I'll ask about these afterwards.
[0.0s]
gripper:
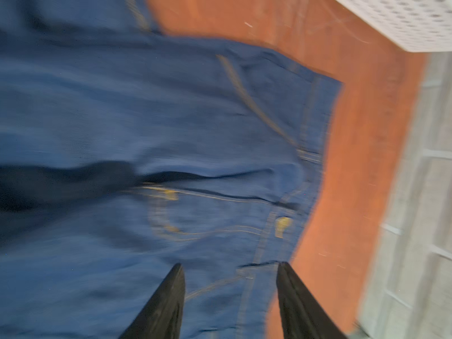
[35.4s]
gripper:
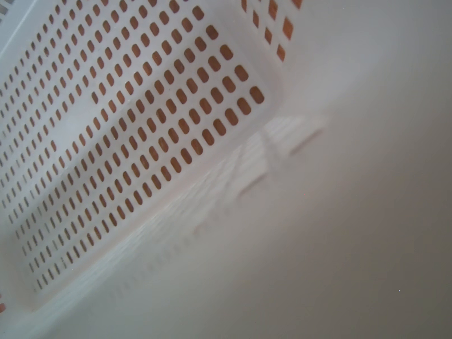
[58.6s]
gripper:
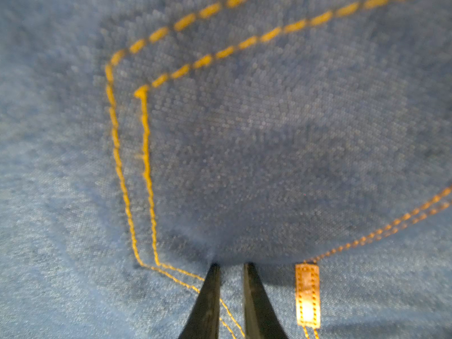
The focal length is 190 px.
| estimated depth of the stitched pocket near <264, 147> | 6.5 centimeters |
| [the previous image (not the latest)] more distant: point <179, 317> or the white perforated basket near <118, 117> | The white perforated basket near <118, 117> |
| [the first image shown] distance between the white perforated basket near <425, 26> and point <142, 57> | 32.2 centimeters |
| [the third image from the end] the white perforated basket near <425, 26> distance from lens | 21.1 centimeters |
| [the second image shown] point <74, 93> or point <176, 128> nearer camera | Point <176, 128> |
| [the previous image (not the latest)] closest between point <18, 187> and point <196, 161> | Point <196, 161> |
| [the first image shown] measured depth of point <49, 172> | 16.3 centimeters |
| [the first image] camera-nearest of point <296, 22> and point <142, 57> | Point <142, 57> |
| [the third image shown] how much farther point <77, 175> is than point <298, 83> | 2.0 centimeters |
